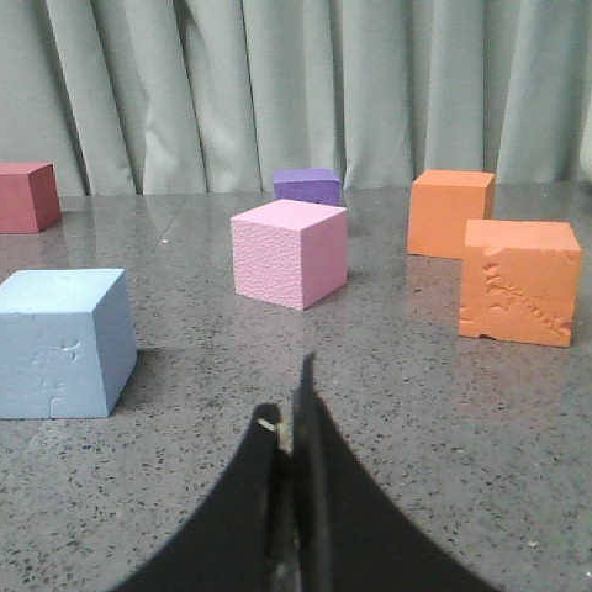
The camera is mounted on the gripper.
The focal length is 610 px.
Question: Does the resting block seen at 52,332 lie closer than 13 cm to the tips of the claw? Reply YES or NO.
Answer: NO

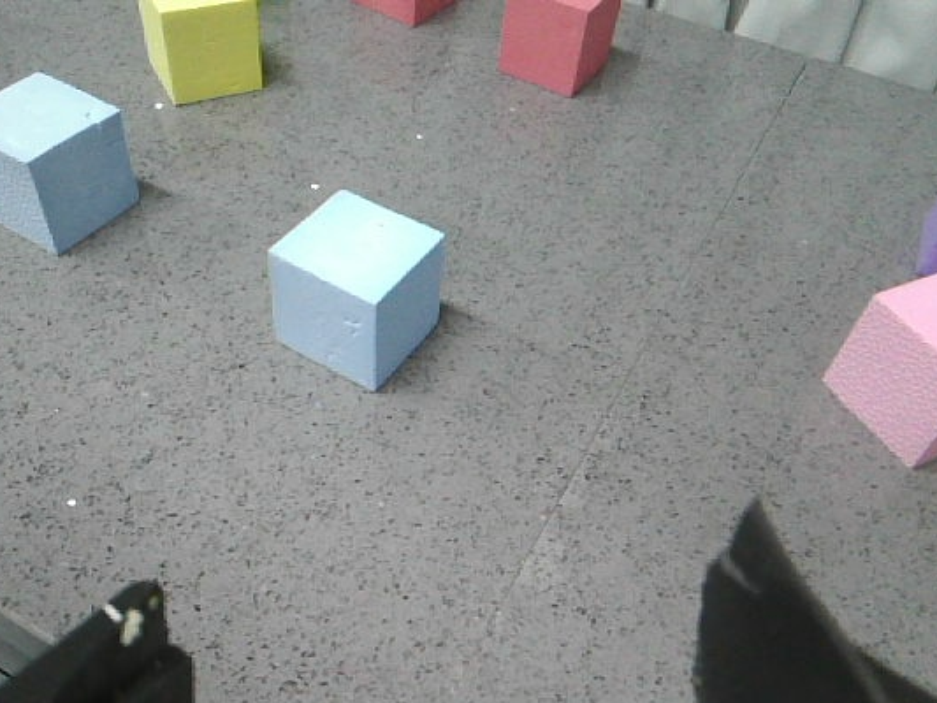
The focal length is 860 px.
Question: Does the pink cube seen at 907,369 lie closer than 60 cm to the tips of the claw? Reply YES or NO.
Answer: YES

